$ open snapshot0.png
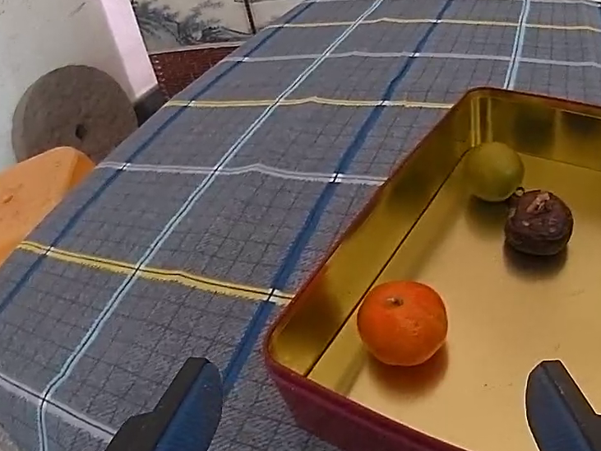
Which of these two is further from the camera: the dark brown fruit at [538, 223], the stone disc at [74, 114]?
the stone disc
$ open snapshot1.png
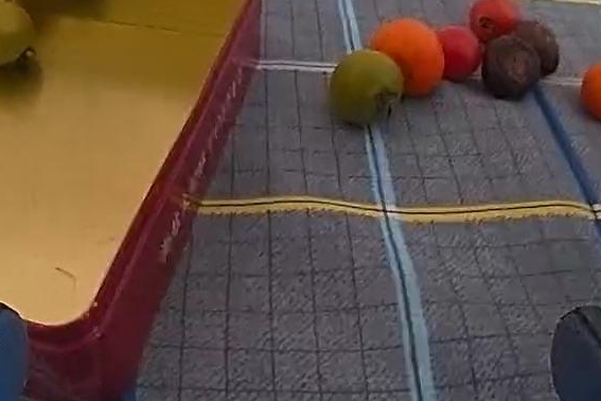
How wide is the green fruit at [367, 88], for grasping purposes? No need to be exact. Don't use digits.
four centimetres
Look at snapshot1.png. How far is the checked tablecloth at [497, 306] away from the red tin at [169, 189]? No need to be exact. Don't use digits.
thirteen centimetres
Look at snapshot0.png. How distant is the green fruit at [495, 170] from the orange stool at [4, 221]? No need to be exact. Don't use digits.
eighty centimetres
